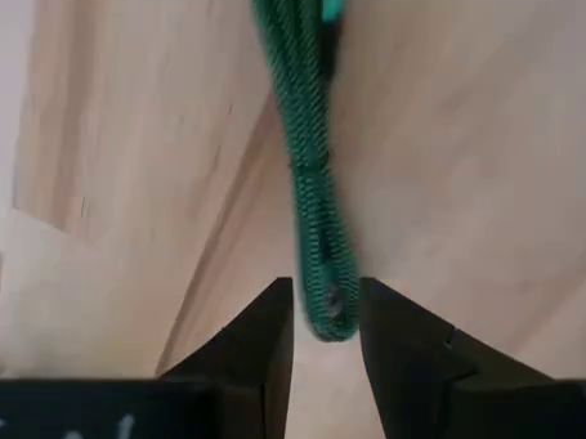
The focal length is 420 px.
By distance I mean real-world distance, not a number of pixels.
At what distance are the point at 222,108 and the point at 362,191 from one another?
62mm

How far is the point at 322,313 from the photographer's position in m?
0.168

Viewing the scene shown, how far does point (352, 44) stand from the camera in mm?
141

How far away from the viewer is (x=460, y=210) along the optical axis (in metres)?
0.158

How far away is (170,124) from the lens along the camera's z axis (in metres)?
0.163

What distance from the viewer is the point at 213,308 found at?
0.197 m

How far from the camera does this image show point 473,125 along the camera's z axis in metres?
0.145

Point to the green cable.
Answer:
(311,184)

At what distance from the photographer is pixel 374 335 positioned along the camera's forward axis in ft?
0.300

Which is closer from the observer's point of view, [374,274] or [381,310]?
[381,310]

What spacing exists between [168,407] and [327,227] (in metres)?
0.124

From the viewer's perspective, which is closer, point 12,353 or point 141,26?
point 141,26

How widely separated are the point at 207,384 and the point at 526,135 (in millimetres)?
145

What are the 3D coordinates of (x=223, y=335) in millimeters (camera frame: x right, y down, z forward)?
(-12, 20, 73)

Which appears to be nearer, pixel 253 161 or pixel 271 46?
pixel 271 46

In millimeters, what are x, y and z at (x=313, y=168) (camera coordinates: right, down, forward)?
(7, -18, 147)

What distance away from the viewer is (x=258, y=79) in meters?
0.151

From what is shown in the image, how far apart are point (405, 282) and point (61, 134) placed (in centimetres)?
15.6
